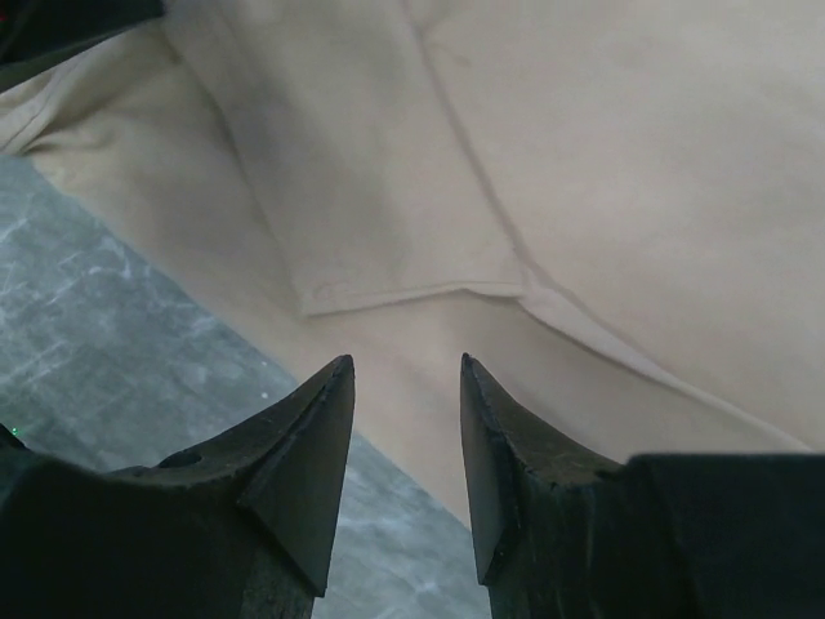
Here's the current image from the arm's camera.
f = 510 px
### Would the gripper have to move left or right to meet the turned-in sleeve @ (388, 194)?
left

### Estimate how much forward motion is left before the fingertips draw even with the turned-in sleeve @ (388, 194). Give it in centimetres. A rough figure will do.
10

